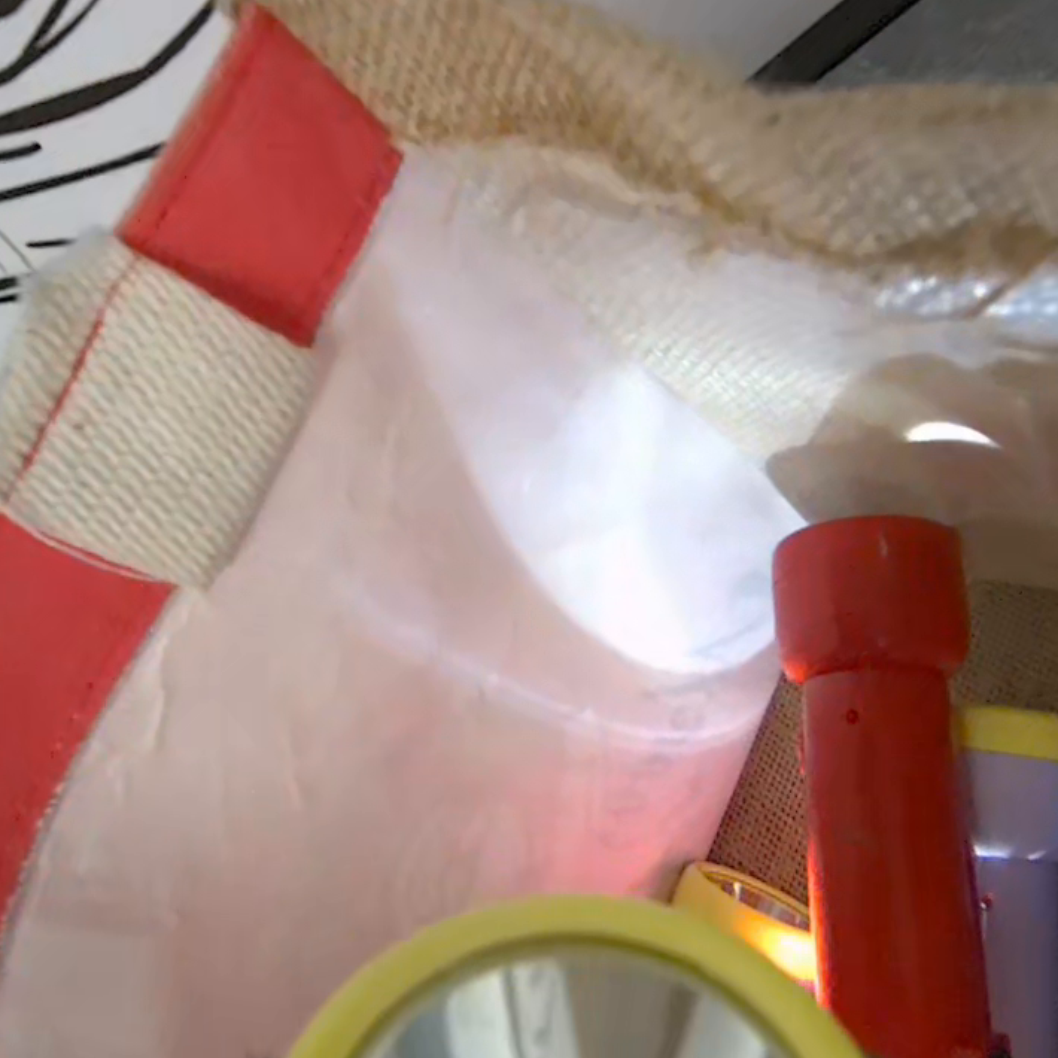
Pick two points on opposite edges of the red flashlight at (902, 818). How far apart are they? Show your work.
Real size ~ 3.2 cm
Edges: (811, 828), (962, 813)
Size in pixels = sqrt((962 - 811)**2 + (828 - 813)**2) = 152 px
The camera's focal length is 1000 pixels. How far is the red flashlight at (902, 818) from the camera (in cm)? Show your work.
Depth = focal length * real size / size in pixels = 1000 * 3.2 / 152 = 21.1 cm
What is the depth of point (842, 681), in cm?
22.9
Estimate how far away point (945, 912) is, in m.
0.21
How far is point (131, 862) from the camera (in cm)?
17.2
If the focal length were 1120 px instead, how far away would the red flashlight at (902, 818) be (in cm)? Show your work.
Depth = focal length * real size / size in pixels = 1120 * 3.2 / 152 = 23.6 cm
